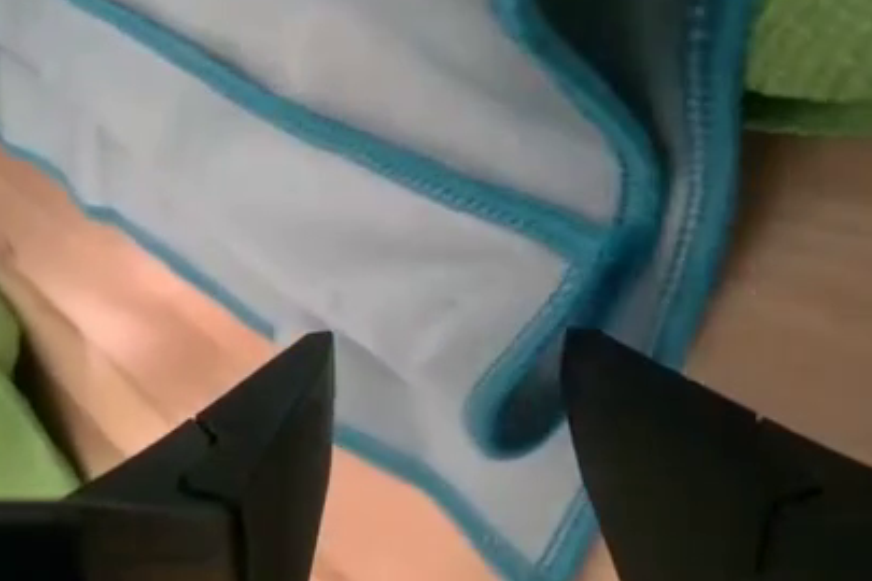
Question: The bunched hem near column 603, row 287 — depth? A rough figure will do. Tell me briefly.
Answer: Around 11 centimetres.

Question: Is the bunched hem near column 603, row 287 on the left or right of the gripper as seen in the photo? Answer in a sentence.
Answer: That's right.

